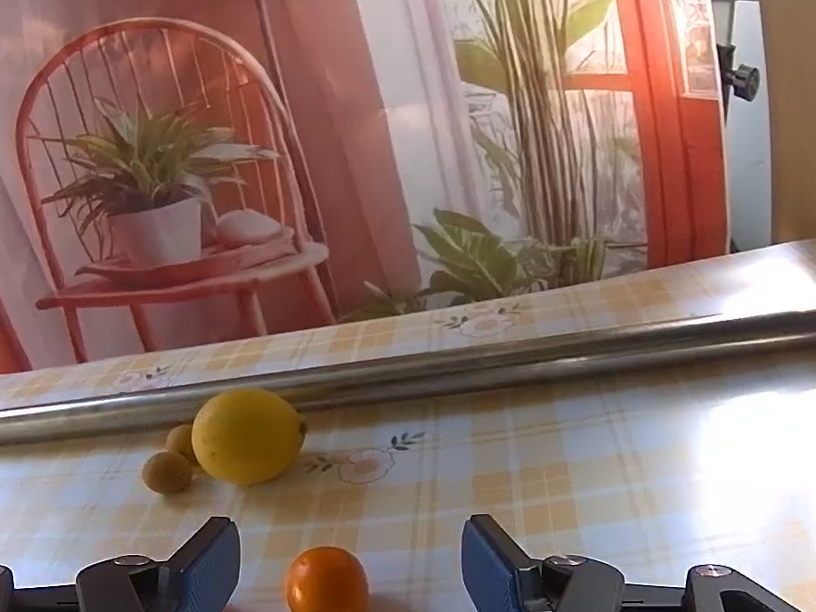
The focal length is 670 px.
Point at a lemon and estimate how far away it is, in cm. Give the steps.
Pixel: (245, 432)
Edges: (195, 420), (298, 452)
Span in pixels = sqrt((298 - 195)^2 + (452 - 420)^2) = 108 px
Actual span: about 6.0 cm
Depth = focal length * actual span / span in pixels = 670 * 6.0 / 108 = 37.2 cm
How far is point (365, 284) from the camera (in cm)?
85.3
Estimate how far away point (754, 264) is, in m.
0.467
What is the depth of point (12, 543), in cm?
37.8
